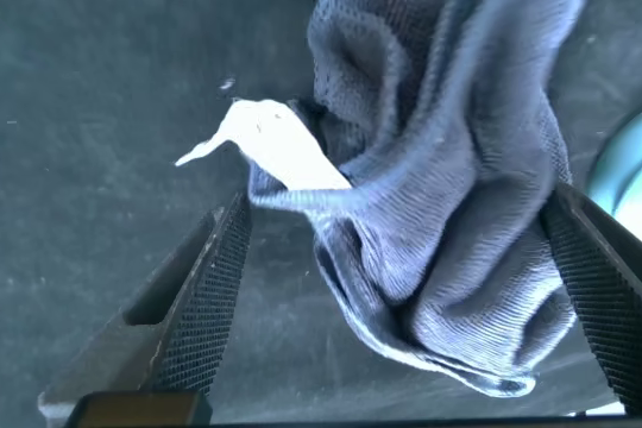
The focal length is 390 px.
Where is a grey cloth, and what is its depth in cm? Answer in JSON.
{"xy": [461, 192], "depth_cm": 10.1}
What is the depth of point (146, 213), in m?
0.123
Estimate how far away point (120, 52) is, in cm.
9.6
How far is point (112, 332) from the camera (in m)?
0.072
